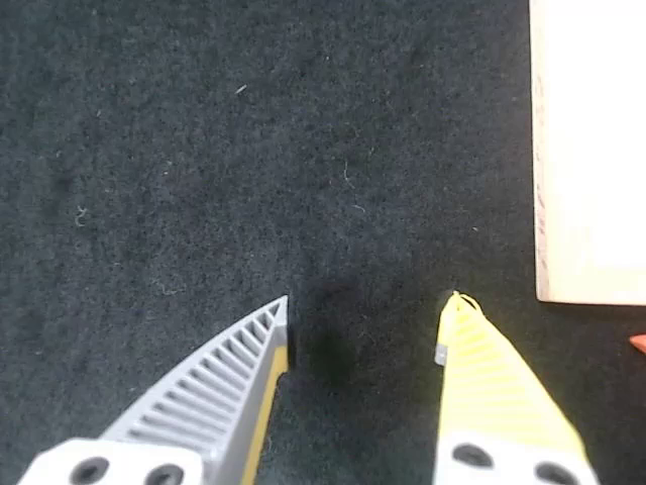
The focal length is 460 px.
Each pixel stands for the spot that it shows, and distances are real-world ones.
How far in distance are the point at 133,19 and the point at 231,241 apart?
78 millimetres

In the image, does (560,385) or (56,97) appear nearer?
(560,385)

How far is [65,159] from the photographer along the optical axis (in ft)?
0.486

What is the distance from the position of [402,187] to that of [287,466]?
8.9 cm

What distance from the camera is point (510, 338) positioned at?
131 millimetres

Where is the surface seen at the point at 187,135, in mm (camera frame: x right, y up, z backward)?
(-39, 32, -144)

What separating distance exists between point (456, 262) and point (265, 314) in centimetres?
5.7

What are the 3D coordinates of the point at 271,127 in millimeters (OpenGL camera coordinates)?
(-13, 34, -141)

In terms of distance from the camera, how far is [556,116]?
0.128 metres

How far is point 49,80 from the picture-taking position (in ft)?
0.491

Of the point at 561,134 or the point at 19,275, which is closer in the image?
the point at 561,134

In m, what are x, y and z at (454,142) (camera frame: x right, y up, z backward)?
(0.042, 0.027, -0.134)

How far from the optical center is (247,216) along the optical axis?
0.141m

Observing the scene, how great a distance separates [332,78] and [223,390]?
0.312 ft

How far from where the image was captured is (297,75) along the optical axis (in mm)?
141

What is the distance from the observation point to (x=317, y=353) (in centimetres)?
13.6

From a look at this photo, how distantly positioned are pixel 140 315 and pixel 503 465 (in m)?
0.112

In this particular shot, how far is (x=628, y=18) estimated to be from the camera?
0.127 metres

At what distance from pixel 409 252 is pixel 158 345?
0.268 ft

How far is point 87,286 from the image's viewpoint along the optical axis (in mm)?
146
